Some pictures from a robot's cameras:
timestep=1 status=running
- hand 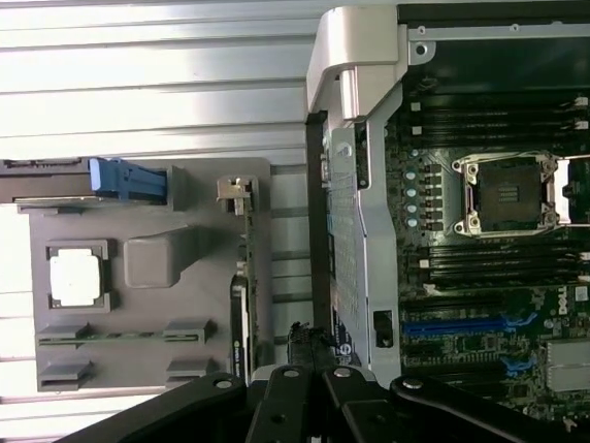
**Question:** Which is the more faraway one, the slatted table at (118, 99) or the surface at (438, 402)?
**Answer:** slatted table at (118, 99)

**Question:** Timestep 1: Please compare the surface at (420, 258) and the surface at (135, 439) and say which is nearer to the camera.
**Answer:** surface at (135, 439)

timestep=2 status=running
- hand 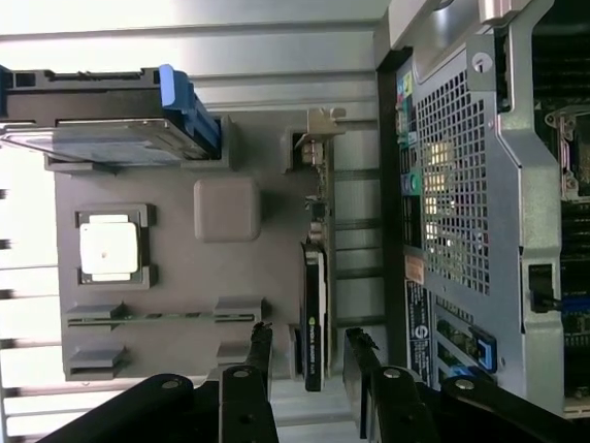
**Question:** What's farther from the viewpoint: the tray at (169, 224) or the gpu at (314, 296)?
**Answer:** tray

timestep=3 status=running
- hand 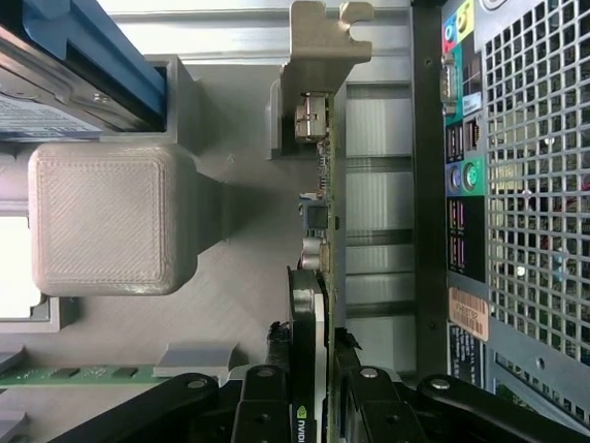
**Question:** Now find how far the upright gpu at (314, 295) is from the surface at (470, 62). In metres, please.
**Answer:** 0.123

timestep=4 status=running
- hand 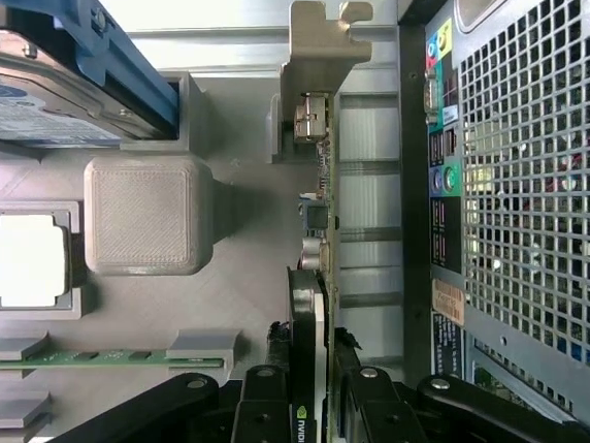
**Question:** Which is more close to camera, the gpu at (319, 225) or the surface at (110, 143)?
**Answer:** gpu at (319, 225)

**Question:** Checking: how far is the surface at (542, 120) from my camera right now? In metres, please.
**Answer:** 0.132

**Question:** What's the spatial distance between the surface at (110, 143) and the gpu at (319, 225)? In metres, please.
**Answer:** 0.126

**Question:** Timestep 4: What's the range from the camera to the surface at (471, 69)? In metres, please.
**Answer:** 0.177

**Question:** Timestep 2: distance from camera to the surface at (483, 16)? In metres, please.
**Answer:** 0.170

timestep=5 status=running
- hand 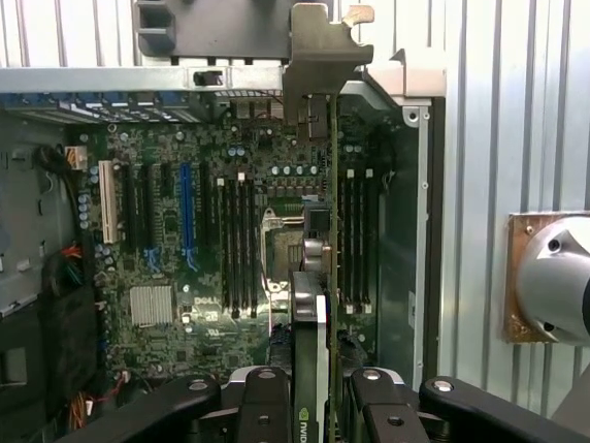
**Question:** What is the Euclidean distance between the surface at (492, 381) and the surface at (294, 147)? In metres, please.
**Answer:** 0.380

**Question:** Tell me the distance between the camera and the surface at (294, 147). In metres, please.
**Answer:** 0.435

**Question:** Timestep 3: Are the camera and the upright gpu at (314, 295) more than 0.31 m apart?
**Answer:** no

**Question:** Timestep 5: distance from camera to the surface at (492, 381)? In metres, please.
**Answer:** 0.507

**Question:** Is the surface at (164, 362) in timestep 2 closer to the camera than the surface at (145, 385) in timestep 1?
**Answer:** yes

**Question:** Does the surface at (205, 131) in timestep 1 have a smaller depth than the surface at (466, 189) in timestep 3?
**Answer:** no

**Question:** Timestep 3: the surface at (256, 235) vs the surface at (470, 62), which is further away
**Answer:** surface at (256, 235)

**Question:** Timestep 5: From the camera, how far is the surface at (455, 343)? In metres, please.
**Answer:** 0.497

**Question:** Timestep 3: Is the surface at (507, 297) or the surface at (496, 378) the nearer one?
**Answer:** surface at (507, 297)

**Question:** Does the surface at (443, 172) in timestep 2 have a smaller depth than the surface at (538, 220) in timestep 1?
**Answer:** yes

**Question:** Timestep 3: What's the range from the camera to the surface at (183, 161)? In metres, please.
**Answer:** 0.079

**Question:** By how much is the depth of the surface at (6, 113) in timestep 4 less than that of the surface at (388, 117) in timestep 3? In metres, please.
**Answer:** 0.076

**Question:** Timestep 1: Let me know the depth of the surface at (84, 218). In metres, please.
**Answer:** 0.364

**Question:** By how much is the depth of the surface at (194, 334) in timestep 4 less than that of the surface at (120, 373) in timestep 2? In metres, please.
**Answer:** 0.082

